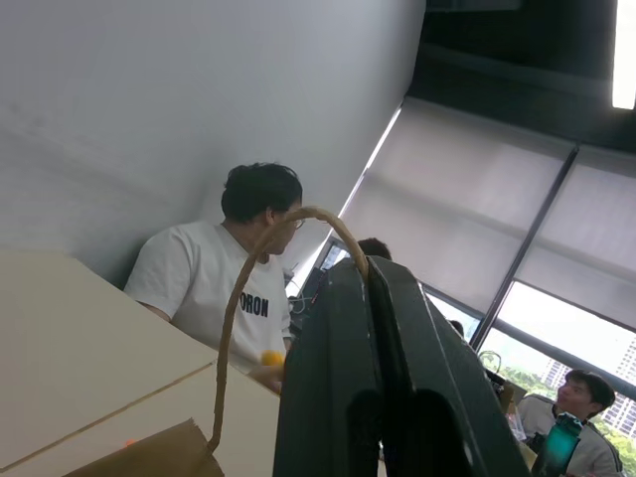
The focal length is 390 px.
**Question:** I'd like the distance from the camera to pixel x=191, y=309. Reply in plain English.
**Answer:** Pixel x=191, y=309 lies at roughly 39.3 in from the camera.

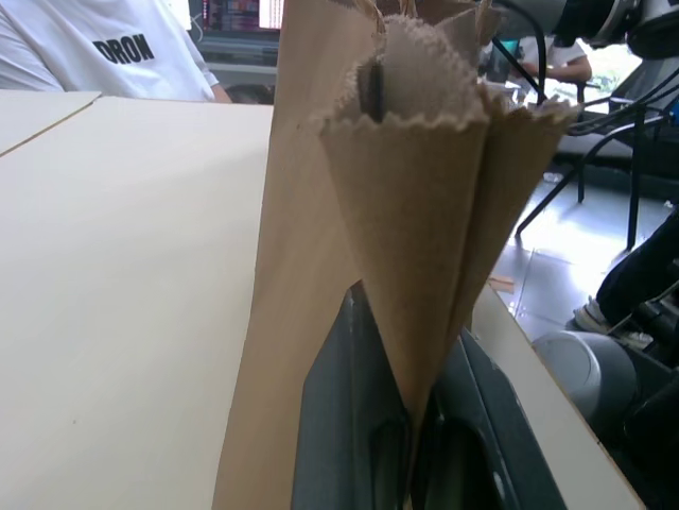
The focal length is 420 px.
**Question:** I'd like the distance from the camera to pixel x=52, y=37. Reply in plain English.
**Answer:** Pixel x=52, y=37 lies at roughly 33.0 in from the camera.

